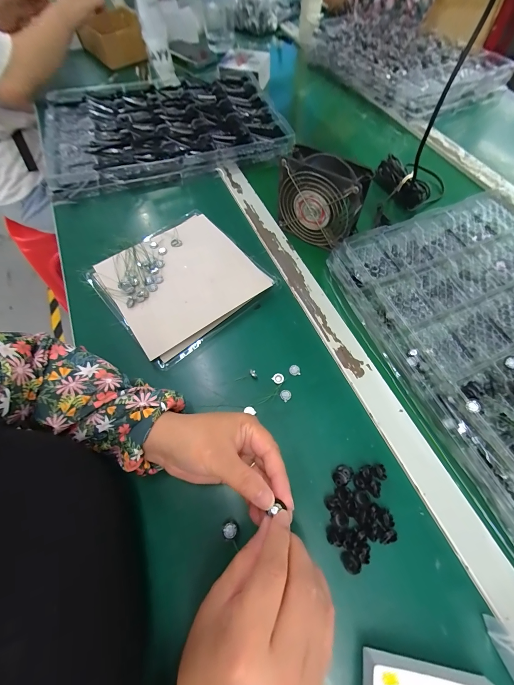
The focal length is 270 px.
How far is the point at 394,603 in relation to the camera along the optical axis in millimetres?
242

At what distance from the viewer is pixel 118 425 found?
9.50 inches

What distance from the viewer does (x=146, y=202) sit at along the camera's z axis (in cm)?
52.0

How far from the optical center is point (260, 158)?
1.743 feet

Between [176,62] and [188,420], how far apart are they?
1068mm

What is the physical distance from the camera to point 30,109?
2.440 ft

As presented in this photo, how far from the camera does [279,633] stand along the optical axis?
14.1cm

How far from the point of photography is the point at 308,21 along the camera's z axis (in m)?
0.827

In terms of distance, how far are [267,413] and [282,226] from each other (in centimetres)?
32.3

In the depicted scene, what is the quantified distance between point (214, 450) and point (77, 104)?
31.42 inches

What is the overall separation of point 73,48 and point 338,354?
1263mm

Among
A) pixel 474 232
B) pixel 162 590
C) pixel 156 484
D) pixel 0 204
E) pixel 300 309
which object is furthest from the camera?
pixel 0 204

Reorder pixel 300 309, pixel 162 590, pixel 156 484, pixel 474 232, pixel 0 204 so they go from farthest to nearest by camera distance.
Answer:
pixel 0 204 > pixel 474 232 > pixel 300 309 > pixel 156 484 > pixel 162 590

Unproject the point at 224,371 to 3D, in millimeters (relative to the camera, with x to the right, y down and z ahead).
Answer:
(-41, 37, 344)

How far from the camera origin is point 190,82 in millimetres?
623

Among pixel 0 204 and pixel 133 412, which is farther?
pixel 0 204

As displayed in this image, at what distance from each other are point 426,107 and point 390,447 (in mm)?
763

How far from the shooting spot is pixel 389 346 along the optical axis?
1.176ft

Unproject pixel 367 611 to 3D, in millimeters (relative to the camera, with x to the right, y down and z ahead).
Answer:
(97, 237, 240)

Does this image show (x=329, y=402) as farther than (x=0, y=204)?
No

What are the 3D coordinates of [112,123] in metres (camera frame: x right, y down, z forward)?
(-0.301, -0.455, 0.565)

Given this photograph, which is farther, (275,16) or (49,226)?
(275,16)

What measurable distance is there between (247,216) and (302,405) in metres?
0.340
